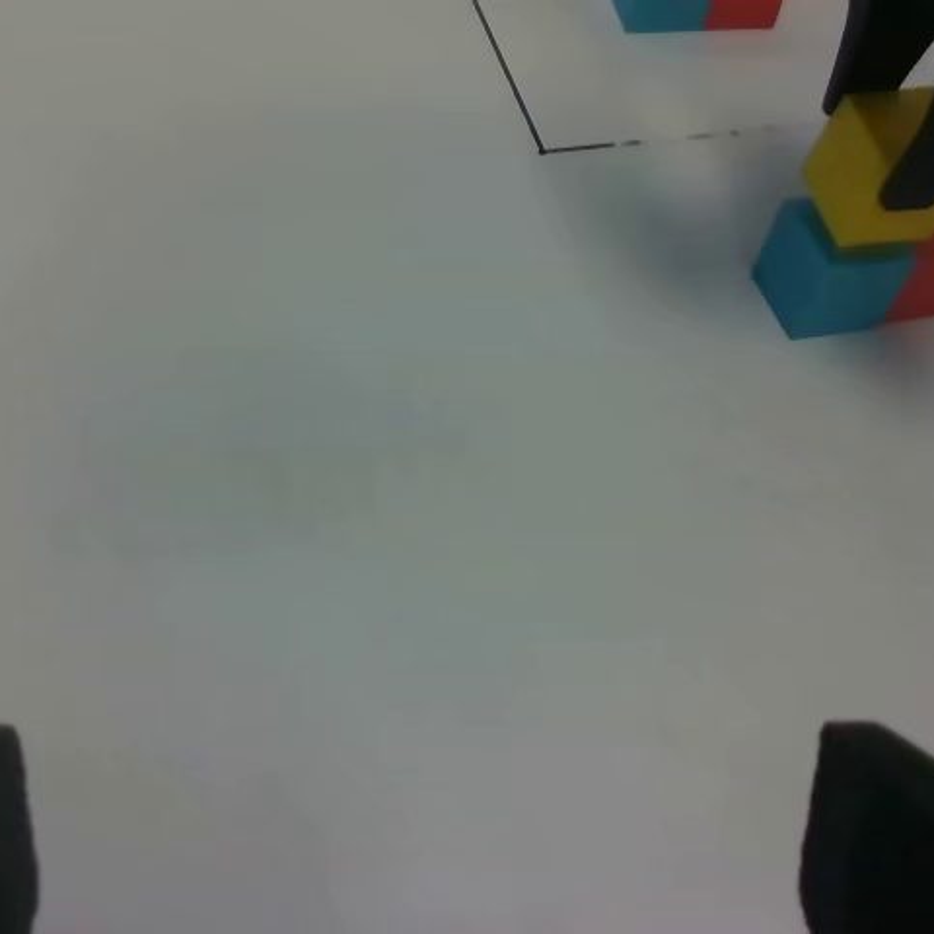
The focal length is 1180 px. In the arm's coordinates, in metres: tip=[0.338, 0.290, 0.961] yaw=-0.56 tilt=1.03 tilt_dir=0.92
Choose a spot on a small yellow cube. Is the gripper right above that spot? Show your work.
Small yellow cube: at (872, 174)
Where the gripper would land: below the image
Offset right in the image ≈ 0.182 m
Offset up in the image ≈ 0.270 m
Image right, in the arm's axes = (cos(yaw), sin(yaw)) = (cos(-0.56), sin(-0.56)) = (0.847, -0.531)
Image up, in the arm's axes = (-sin(yaw), cos(yaw)) = (0.531, 0.847)
Move = offset right × image right + offset up × image up = 0.182 × (0.847, -0.531) + 0.270 × (0.531, 0.847) = (0.298, 0.132) m
New position = tip + move = (0.338, 0.290) + (0.298, 0.132) = (0.636, 0.422) m
Length of the move = √(0.298² + 0.132²) = 0.326 m
Lined up (within 0.02 m)? 0.326 ≥ 0.02, so no
